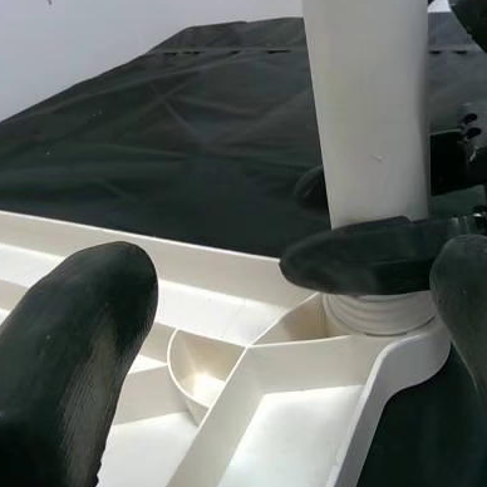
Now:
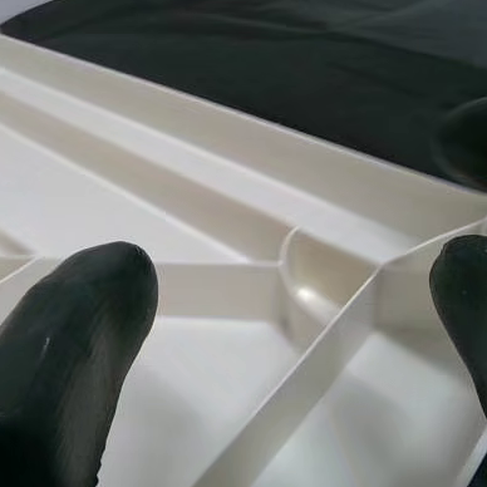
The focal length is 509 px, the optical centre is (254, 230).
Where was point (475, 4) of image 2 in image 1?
hidden
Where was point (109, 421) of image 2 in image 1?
on the gripper
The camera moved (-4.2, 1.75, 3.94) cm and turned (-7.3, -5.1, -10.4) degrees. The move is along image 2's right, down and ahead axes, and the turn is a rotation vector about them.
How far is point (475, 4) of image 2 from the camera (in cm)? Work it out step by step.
In image 1: hidden, so can't triangulate
Depth by eye ≈ 45.5 cm
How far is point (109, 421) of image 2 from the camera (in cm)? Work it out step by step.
In image 1: it moves with the camera, so can't triangulate
Depth by eye ≈ 8.0 cm
